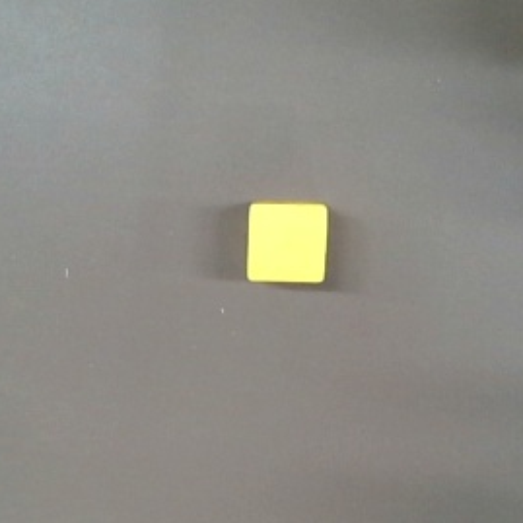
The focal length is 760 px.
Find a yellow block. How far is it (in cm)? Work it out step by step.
Pixel: (286, 232)
Endpoints: (287, 203), (287, 282)
Span in the image = 282 - 203 = 79 px
Actual span: about 5.0 cm
Distance = focal length * actual span / span in the image = 760 * 5.0 / 79 = 48.1 cm
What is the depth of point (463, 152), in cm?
50.9
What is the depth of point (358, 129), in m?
0.510
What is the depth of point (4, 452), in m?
0.582
